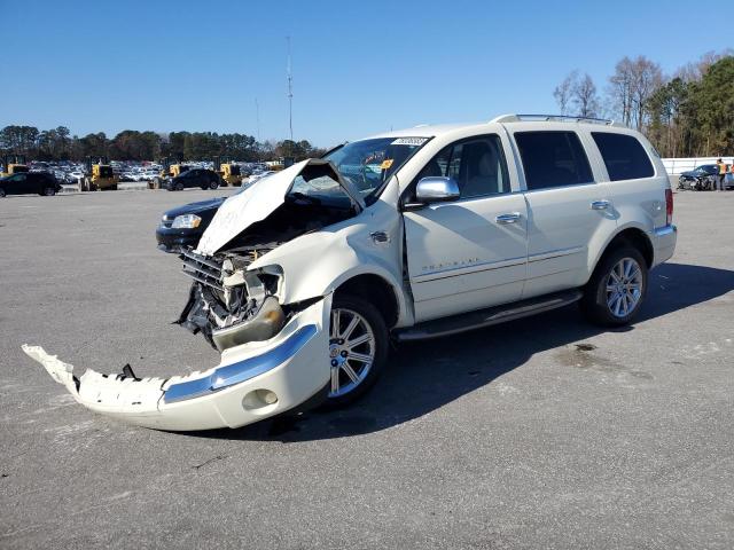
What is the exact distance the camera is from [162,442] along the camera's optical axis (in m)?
3.86

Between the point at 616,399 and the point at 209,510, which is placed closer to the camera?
the point at 209,510

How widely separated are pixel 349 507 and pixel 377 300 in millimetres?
1841

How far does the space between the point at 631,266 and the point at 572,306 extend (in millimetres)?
988

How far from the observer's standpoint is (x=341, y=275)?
4.14m

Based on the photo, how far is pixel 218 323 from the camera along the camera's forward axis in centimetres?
454

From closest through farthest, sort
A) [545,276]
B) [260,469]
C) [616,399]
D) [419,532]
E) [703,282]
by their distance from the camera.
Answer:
[419,532]
[260,469]
[616,399]
[545,276]
[703,282]

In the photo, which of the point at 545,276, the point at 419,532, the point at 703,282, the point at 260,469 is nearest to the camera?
the point at 419,532

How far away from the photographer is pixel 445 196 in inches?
177

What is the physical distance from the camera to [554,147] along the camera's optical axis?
5.70 m

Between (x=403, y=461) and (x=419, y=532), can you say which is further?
(x=403, y=461)

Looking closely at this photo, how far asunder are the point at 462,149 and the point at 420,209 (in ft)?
2.65

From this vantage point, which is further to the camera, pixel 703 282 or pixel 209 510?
pixel 703 282

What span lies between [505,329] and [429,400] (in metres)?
2.00

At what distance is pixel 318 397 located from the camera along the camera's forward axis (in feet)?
12.6

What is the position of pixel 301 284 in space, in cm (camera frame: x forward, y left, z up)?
(403, 42, -6)

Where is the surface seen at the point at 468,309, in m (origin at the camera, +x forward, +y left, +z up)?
(5.10, -0.81, -0.28)

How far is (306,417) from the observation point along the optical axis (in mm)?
4188

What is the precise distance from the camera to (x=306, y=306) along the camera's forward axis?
4055 mm

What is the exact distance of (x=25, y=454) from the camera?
373 cm

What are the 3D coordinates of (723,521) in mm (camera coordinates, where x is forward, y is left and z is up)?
(2922, -1637, -1136)

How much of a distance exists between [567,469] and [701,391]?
5.62 ft

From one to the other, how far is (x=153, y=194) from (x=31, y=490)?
41.1 m
